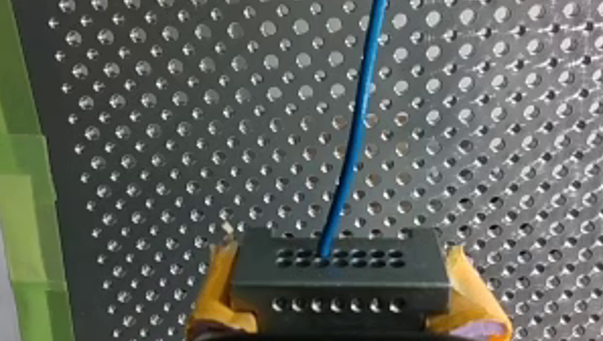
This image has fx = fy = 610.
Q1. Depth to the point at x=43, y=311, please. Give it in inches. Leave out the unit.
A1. 17.8

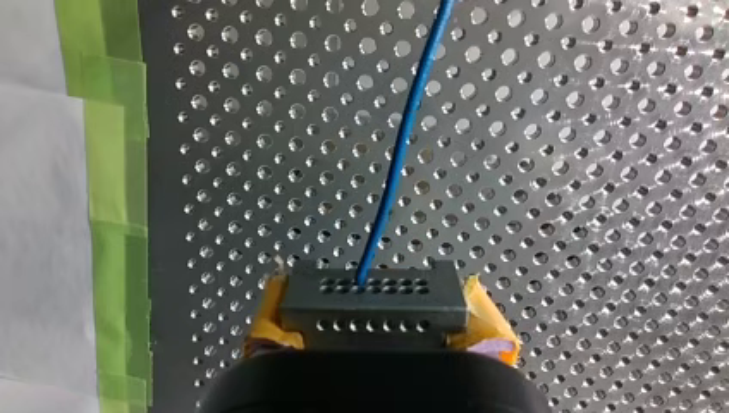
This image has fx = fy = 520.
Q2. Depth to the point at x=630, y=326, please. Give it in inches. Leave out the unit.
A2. 13.6

